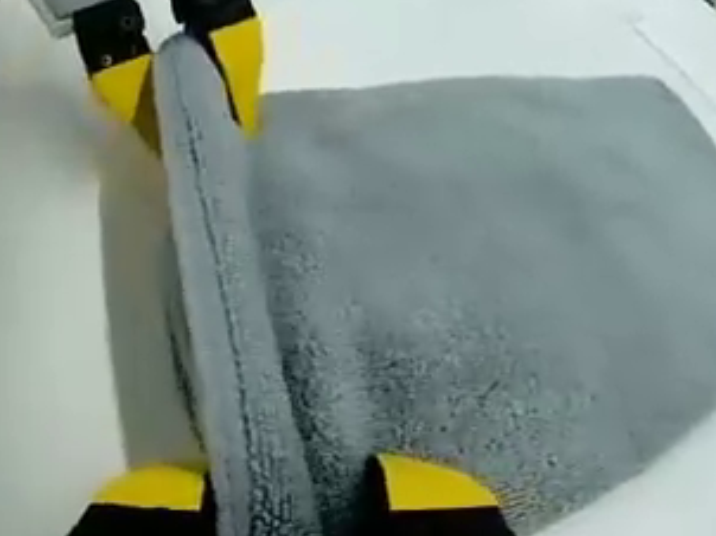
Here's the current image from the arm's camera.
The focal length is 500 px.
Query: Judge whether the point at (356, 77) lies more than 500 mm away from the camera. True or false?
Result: false
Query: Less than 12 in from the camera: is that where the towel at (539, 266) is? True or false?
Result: true
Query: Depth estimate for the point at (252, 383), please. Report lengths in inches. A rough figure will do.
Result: Maybe 4 in.
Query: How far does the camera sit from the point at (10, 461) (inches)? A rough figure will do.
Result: Somewhere near 4 in.
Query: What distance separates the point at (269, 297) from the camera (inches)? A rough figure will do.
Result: The camera is 6 in from the point at (269, 297).
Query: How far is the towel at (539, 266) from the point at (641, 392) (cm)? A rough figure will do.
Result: Around 6 cm, point to point.
